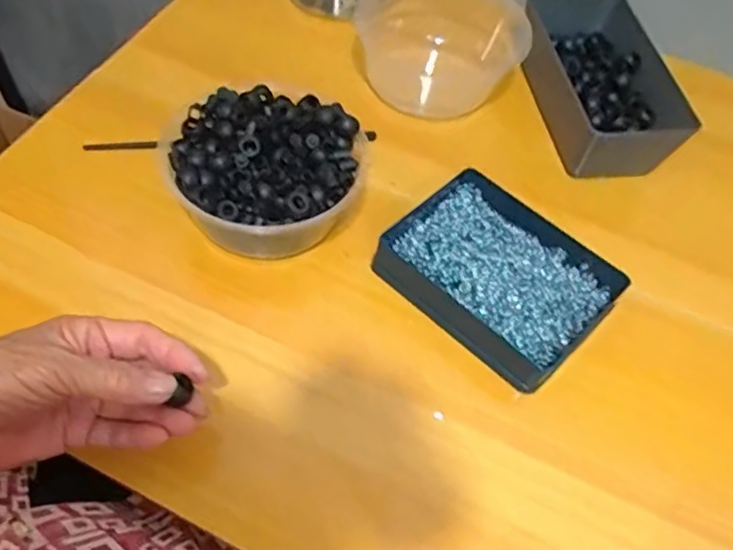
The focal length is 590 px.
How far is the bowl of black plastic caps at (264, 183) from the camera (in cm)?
43.1
